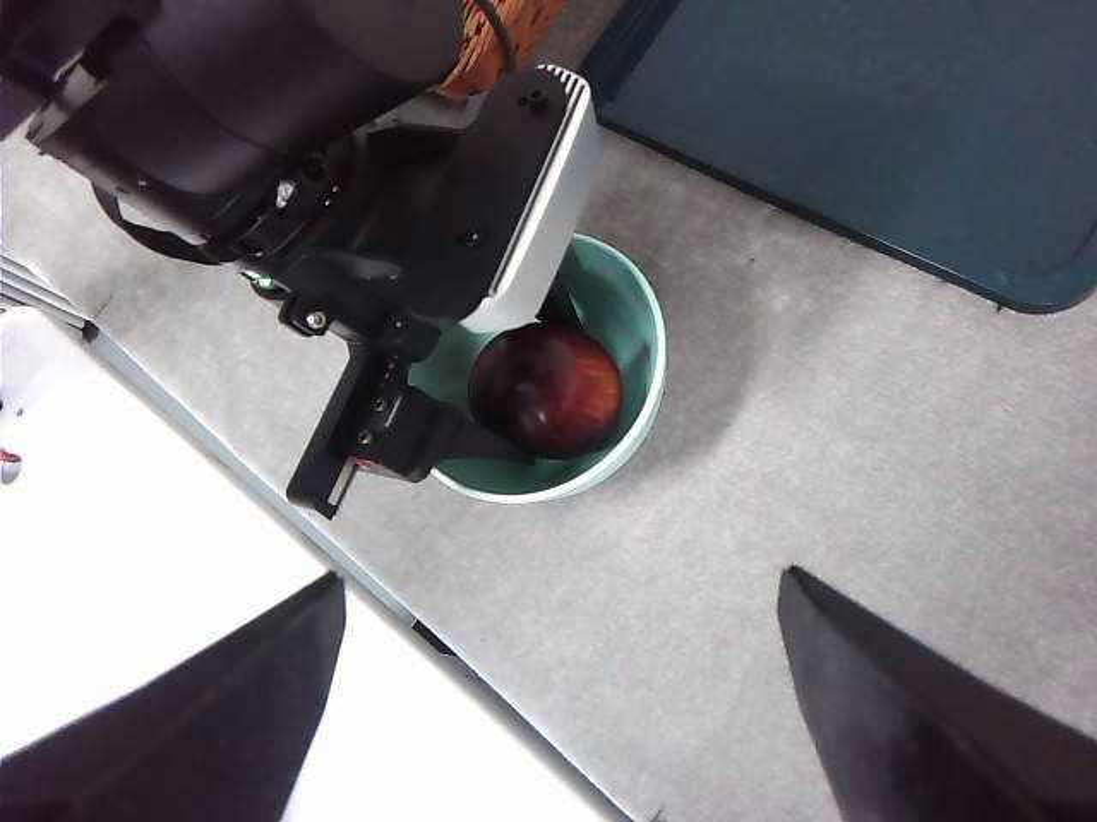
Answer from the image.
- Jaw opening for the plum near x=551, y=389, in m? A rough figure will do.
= 0.07
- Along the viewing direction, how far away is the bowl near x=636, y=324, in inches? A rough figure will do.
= 13
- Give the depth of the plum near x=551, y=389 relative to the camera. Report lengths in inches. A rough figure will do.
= 12
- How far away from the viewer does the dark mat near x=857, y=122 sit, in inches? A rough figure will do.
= 14
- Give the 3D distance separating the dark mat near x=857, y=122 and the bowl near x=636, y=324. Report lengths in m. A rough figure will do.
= 0.14
